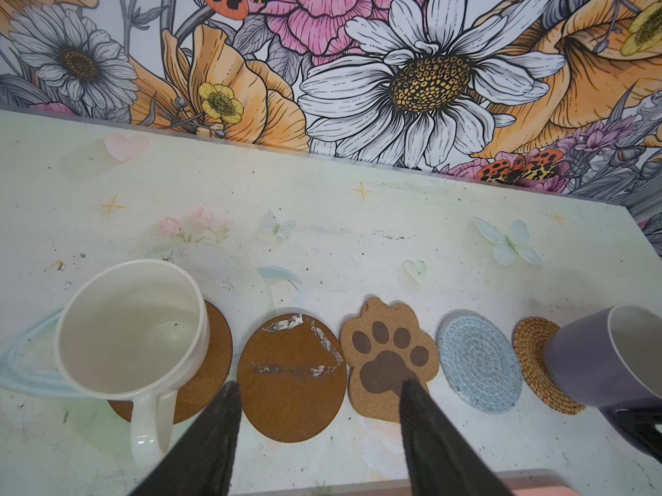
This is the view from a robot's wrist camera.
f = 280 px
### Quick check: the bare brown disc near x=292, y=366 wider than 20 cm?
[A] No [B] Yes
[A] No

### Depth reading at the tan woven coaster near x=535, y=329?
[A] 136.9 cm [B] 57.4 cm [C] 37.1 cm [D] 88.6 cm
[C] 37.1 cm

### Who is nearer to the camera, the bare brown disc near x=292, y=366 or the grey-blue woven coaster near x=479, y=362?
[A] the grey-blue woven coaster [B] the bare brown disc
[B] the bare brown disc

